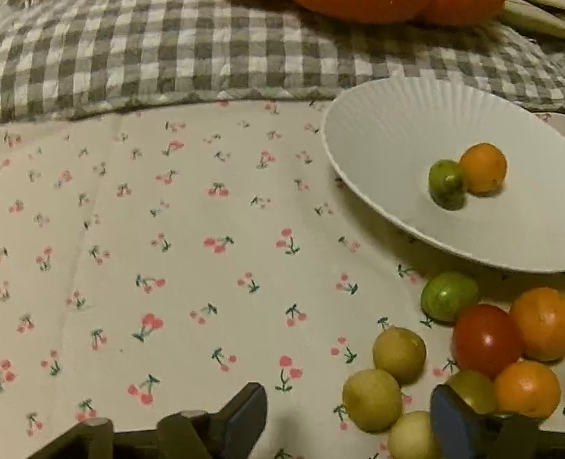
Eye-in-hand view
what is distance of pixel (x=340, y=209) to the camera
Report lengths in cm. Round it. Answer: 29 cm, roughly.
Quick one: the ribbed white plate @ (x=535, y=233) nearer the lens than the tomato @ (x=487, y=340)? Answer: no
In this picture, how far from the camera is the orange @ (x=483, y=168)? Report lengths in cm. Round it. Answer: Depth: 28 cm.
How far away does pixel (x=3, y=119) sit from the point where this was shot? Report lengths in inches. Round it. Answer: The depth is 13 in.
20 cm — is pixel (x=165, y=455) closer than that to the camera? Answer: yes
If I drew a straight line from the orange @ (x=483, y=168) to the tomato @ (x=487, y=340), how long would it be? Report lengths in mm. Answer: The distance is about 139 mm.
